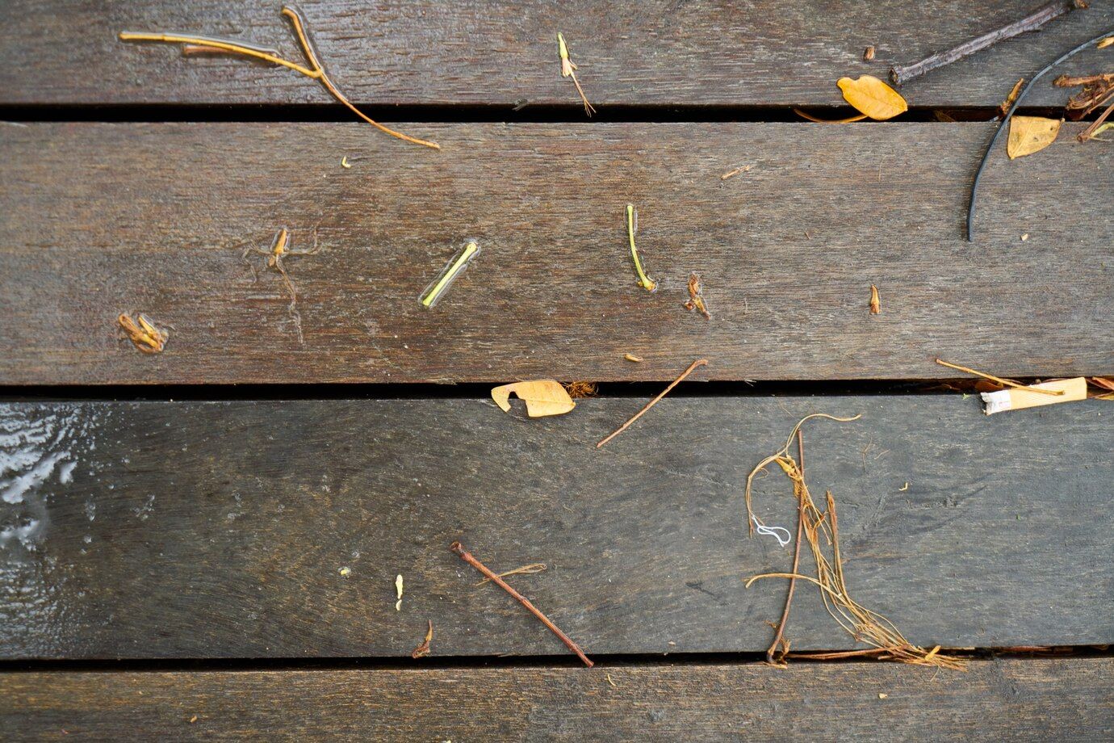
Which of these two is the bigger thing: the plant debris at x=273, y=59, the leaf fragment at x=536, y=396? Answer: The plant debris
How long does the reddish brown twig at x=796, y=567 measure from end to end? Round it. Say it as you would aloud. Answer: Ten centimetres
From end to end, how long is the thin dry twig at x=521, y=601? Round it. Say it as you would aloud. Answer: Eight centimetres
